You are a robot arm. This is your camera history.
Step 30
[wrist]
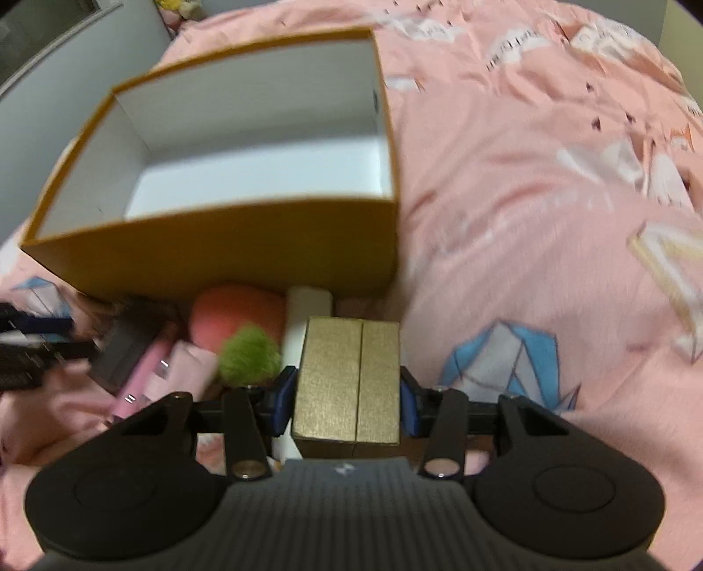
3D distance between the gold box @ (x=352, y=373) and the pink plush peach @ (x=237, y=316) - 0.118 meters
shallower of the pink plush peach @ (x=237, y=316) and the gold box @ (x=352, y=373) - the gold box
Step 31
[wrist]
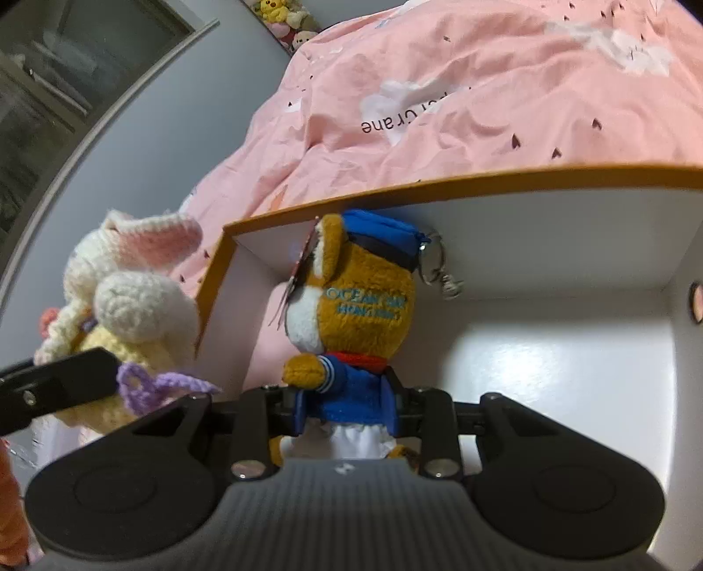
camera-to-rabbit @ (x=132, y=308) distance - 0.096 meters
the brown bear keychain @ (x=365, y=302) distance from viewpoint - 0.121 meters
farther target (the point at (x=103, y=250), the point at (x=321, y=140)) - the point at (x=321, y=140)
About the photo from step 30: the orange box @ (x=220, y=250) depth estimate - 0.192 meters
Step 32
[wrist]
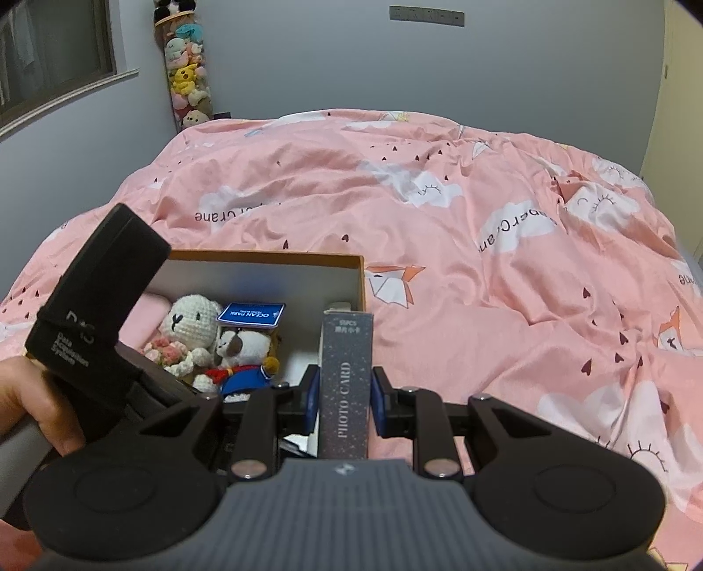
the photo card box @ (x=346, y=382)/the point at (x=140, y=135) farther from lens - the point at (x=140, y=135)
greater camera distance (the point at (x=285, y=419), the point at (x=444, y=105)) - the point at (x=444, y=105)
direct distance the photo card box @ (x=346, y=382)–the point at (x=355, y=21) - 2.048 meters
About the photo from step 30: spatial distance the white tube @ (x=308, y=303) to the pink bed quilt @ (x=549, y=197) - 0.170 meters
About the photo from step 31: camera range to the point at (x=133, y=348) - 0.105 meters
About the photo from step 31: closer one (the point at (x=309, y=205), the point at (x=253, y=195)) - the point at (x=309, y=205)
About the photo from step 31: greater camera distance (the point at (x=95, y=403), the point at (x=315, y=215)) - the point at (x=315, y=215)
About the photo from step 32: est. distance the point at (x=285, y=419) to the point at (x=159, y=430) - 0.038 meters
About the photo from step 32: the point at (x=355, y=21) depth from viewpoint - 1.396 meters
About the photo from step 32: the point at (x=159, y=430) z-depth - 0.067 meters
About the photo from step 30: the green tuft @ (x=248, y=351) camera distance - 0.203 meters
